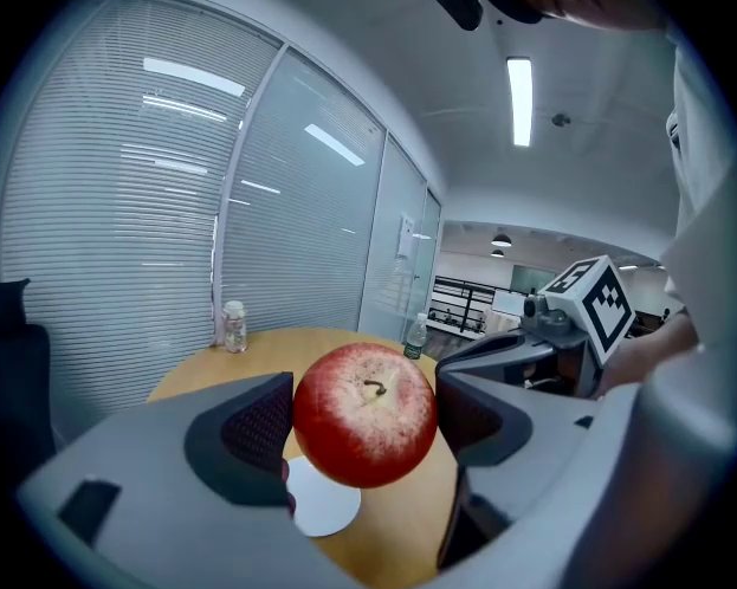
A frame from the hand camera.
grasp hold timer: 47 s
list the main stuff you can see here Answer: Apple, gripper jaws, round table, white disc, bottles, glass partition, marker cube
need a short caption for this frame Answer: Gripper holding fruit above a table
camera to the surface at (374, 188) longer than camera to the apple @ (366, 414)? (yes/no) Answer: yes
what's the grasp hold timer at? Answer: The grasp hold timer is at 47 s.
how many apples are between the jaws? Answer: Just one
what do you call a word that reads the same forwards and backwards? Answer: It's called a palindrome.
